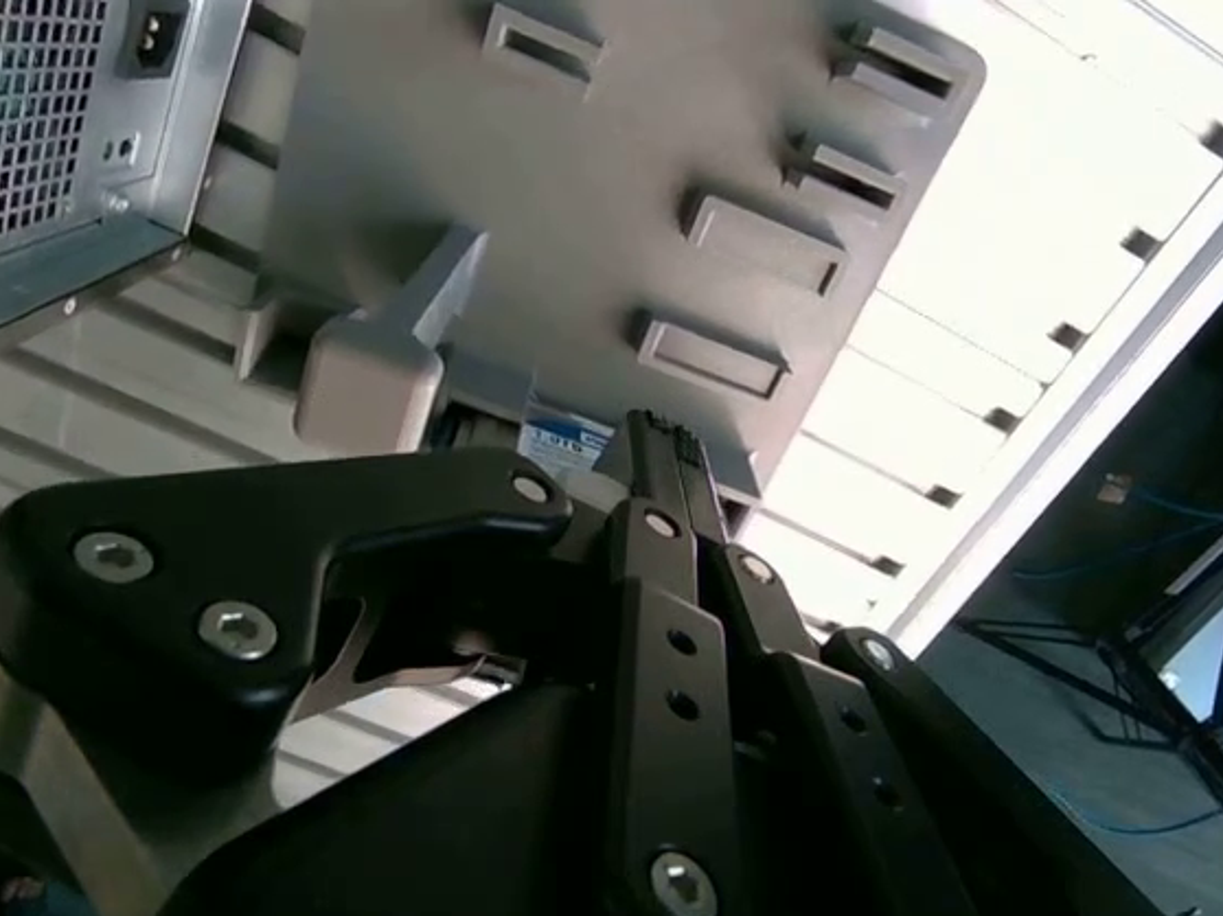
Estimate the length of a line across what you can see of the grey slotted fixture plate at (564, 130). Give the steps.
Physical size ~ 21.6 cm
Opposite edges: (302, 55), (884, 264)
Apparent size = sqrt((884 - 302)**2 + (264 - 55)**2) = 618 px
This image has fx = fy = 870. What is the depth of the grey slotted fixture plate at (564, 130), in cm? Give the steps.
Distance = focal length * physical size / apparent size = 870 * 21.6 / 618 = 30.4 cm
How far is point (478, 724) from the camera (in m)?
0.081
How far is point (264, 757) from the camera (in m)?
0.075
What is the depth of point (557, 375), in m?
0.340
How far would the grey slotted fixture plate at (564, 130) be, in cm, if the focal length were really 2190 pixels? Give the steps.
Distance = focal length * physical size / apparent size = 2190 * 21.6 / 618 = 76.5 cm
